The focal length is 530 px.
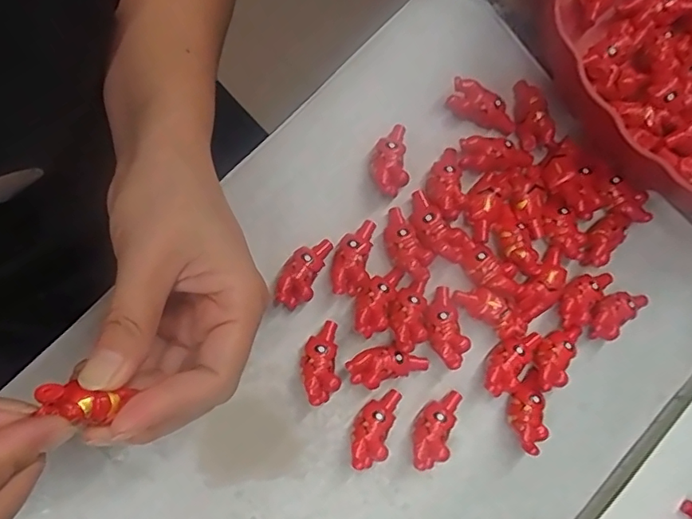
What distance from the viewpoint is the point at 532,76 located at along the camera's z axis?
1.056ft

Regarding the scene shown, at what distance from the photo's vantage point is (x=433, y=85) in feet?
1.044

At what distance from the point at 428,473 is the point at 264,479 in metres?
0.082

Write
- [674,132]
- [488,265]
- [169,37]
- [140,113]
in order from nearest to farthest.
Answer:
[140,113], [169,37], [488,265], [674,132]

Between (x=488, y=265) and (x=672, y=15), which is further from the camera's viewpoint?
(x=672, y=15)

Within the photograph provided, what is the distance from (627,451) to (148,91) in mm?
293

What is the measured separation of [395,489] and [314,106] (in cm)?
20.4

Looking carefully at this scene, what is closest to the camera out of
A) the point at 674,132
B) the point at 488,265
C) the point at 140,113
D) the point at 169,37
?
the point at 140,113

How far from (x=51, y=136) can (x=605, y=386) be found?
1.011 ft

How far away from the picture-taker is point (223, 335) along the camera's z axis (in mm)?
188

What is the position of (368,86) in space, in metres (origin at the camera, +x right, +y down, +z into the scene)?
(0.010, -0.093, 0.309)

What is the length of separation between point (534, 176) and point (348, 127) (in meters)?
0.102

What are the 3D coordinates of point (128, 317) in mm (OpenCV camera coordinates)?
(-76, 20, 176)

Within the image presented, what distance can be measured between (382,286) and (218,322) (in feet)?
0.331

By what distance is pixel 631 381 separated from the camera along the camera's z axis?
0.977ft

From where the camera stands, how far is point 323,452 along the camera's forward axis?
0.832 feet

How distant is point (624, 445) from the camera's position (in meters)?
0.287

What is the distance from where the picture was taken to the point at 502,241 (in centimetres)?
29.1

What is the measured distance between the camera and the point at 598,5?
0.330 m

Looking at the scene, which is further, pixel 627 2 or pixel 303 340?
pixel 627 2

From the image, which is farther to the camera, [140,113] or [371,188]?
[371,188]

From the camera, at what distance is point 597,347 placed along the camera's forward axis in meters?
0.296

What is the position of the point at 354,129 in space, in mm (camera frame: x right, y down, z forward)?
(2, -69, 303)
